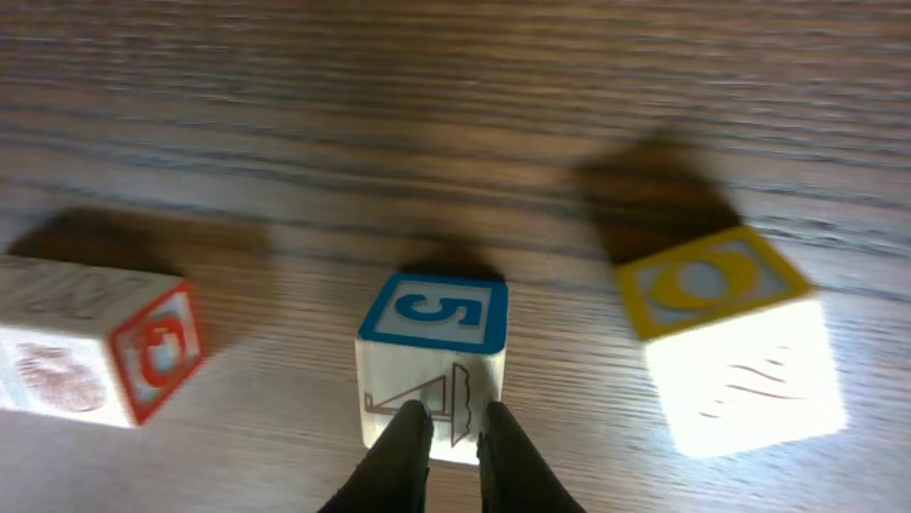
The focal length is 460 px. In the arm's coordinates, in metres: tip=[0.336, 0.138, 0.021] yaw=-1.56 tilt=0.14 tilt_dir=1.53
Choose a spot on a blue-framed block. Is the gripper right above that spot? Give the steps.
Blue-framed block: pixel (491, 344)
Spot straight below the gripper: (450, 424)
Gap right in the picture ≈ 0.007 m
Gap up in the picture ≈ 0.016 m
Picture right, in the arm's axes = (cos(yaw), sin(yaw)) = (cos(-1.56), sin(-1.56)) = (0.011, -1.000)
Picture up, in the arm's axes = (-sin(yaw), cos(yaw)) = (1.000, 0.011)
Move = gap right × picture right + gap up × picture up = 0.007 × (0.011, -1.000) + 0.016 × (1.000, 0.011) = (0.016, -0.007) m
Target = tip + move = (0.336, 0.138) + (0.016, -0.007) = (0.352, 0.131) m
Length of the move = √(0.016² + (-0.007)²) = 0.017 m
Lined up (within 0.02 m)? 0.017 < 0.02, so yes
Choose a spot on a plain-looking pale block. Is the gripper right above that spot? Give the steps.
Plain-looking pale block: pixel (722, 304)
Spot straight below the gripper: (450, 424)
Gap right in the picture ≈ 0.048 m
Gap up in the picture ≈ 0.029 m
Picture right, in the arm's axes = (cos(yaw), sin(yaw)) = (cos(-1.56), sin(-1.56)) = (0.011, -1.000)
Picture up, in the arm's axes = (-sin(yaw), cos(yaw)) = (1.000, 0.011)
Move = gap right × picture right + gap up × picture up = 0.048 × (0.011, -1.000) + 0.029 × (1.000, 0.011) = (0.030, -0.048) m
Target = tip + move = (0.336, 0.138) + (0.030, -0.048) = (0.366, 0.090) m
Length of the move = √(0.030² + (-0.048)²) = 0.057 m
Lined up (within 0.02 m)? 0.057 ≥ 0.02, so no
